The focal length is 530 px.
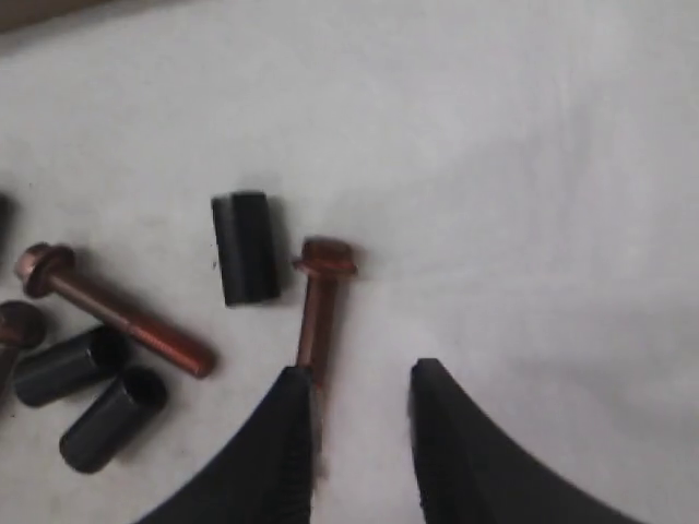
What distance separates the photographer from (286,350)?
0.601 feet

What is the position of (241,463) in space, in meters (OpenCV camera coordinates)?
(-0.017, 0.033, 0.081)

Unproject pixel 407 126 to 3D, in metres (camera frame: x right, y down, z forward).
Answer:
(0.018, -0.037, 0.176)

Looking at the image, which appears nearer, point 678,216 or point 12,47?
point 678,216

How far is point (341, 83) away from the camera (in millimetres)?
182

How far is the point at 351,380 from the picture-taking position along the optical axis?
0.175m

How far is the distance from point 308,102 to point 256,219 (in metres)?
0.045

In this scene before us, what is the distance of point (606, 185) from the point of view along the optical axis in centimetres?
15.9

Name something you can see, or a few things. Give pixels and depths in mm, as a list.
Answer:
- sleeve (244, 262): 174 mm

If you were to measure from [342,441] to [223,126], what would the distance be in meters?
0.116

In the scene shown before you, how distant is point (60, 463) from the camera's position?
204 millimetres

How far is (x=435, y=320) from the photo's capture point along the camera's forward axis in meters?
0.169

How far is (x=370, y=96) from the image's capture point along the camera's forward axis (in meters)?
0.179

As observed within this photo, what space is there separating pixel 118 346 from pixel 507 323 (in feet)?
0.449

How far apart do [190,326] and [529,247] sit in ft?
0.390

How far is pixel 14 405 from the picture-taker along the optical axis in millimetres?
209
